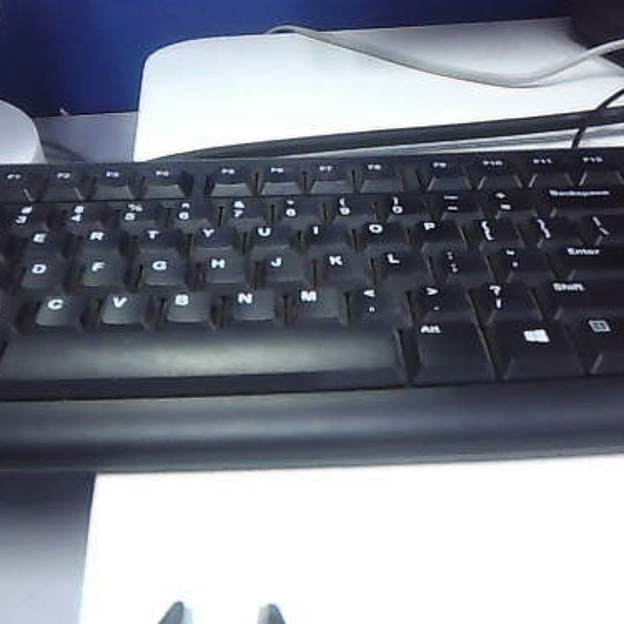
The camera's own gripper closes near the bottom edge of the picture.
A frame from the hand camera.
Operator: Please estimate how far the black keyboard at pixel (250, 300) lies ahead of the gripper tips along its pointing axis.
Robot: About 125 millimetres
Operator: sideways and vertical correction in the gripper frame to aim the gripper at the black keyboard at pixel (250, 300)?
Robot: Left 6 millimetres / down 22 millimetres
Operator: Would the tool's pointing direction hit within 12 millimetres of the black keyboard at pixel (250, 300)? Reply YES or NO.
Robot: NO
